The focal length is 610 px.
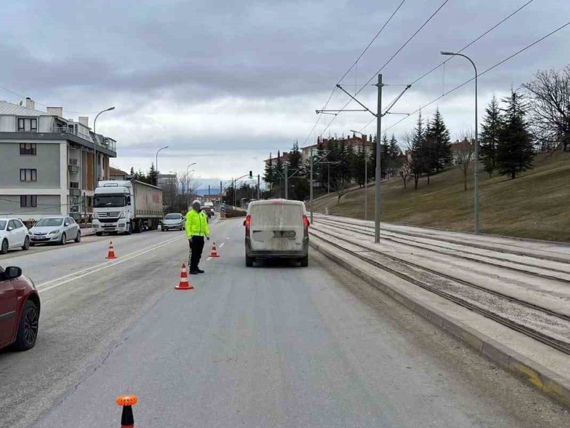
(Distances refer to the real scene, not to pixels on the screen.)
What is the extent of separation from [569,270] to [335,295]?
8200mm

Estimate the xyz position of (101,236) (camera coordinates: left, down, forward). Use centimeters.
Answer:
(1314, 160, 4265)

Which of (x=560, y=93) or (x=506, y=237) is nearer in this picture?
(x=506, y=237)

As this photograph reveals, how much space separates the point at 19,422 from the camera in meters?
4.47

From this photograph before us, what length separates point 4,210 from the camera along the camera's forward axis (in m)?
61.5

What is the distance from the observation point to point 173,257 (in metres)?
21.3

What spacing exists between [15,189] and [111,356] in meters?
61.4

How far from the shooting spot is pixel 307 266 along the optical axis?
1801cm

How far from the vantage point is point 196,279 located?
14.4 metres

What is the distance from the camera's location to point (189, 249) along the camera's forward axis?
25610 millimetres

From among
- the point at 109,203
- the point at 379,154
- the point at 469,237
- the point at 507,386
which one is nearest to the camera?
the point at 507,386

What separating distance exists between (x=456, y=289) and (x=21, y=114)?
204 feet

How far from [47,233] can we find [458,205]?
44.4 meters

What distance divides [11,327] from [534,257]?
18763 mm

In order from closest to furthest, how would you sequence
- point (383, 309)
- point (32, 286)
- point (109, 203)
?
point (32, 286) → point (383, 309) → point (109, 203)

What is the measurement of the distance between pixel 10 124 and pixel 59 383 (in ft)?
212

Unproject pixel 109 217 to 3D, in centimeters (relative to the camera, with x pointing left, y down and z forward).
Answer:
(1198, 21, 4086)

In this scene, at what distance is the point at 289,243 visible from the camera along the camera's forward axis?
1707 cm

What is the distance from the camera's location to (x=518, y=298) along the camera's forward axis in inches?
440

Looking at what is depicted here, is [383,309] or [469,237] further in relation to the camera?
[469,237]

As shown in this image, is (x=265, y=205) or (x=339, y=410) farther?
(x=265, y=205)

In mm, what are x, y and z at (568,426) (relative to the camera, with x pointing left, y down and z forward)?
(-2157, 1623, 4853)

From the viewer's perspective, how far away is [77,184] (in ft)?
219
